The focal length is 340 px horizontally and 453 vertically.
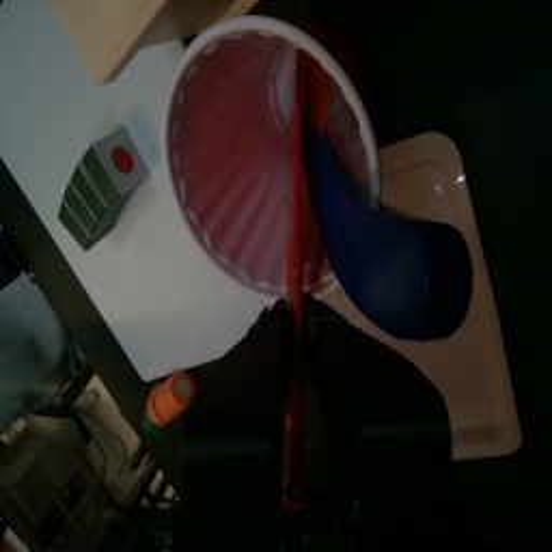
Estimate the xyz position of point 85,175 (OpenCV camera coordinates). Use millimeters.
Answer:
(-166, -65, 288)

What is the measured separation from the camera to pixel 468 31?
7.31 inches

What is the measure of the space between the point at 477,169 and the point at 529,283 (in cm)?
7.3

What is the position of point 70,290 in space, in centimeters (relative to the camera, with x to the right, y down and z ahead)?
(-27.9, 1.3, 44.8)

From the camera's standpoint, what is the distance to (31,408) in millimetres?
792

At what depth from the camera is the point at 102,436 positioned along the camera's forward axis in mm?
2411

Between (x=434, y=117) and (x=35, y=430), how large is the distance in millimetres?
1141

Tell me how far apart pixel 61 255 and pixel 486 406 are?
0.48m

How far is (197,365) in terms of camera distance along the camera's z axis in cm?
40.9

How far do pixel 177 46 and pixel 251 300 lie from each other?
0.571 ft

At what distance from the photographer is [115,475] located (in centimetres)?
263.9

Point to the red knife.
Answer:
(294, 399)

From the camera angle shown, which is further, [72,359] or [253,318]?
[72,359]

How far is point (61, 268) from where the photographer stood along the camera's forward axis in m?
0.43

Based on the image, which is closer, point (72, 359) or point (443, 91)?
point (443, 91)

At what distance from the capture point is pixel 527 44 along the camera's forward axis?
0.18 meters

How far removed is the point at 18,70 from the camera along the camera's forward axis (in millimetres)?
319

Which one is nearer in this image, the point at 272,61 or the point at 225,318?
the point at 272,61
